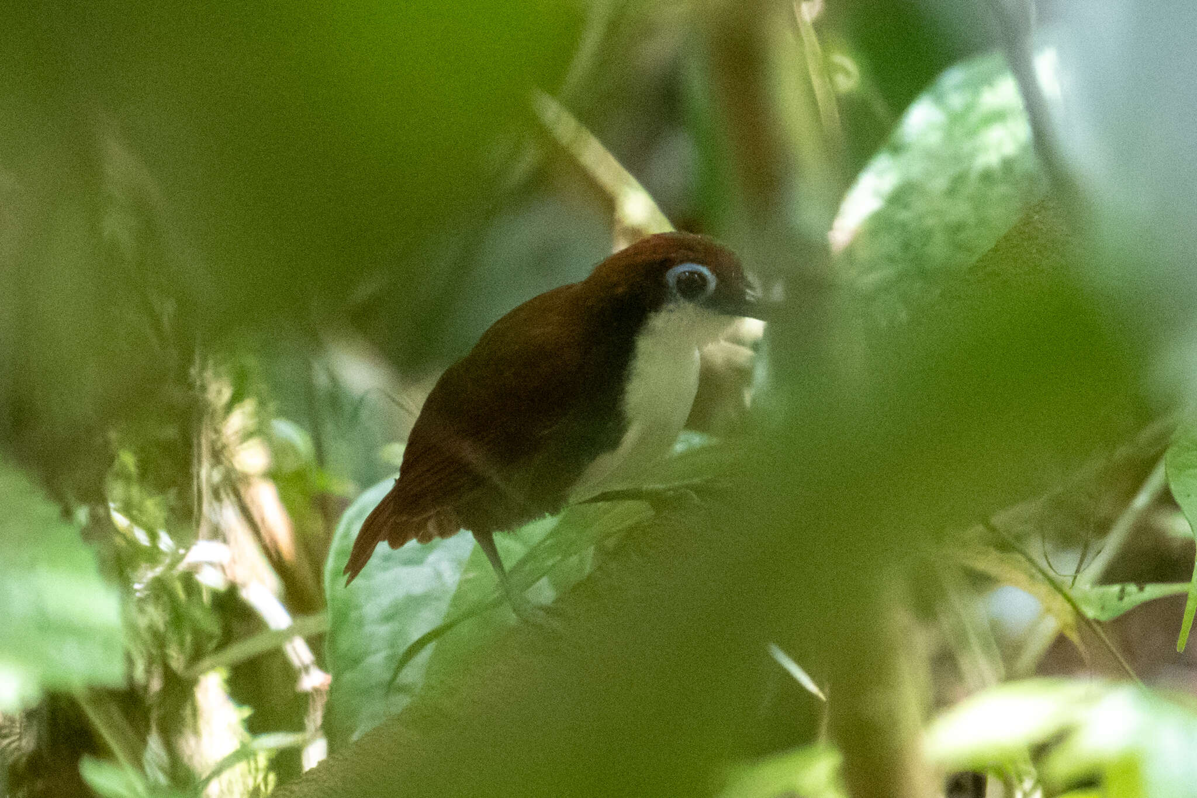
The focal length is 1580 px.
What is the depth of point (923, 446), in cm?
19.2
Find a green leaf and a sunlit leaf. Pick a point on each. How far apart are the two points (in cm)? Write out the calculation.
Green leaf: pixel (454, 595), depth ≈ 44.2 cm
Sunlit leaf: pixel (941, 186), depth ≈ 44.4 cm
Gap in the image plane ≈ 17.9 cm
Depth gap = 44.4 - 44.2 = 0.2 cm
Total distance = √(gap in the image plane² + depth gap²) = √(17.9² + 0.2²) = 17.9 cm
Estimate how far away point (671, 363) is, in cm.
42.9
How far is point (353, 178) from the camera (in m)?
0.20
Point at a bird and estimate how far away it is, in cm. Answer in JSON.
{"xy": [563, 397], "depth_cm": 41.2}
